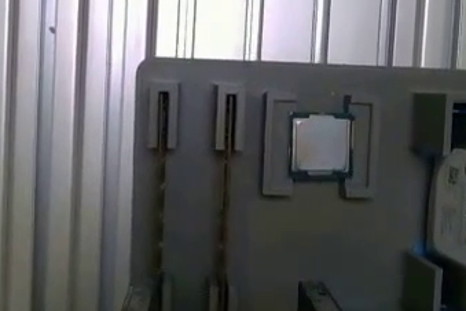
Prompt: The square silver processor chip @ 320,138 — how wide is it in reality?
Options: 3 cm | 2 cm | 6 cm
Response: 3 cm

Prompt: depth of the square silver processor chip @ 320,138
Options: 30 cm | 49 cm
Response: 30 cm

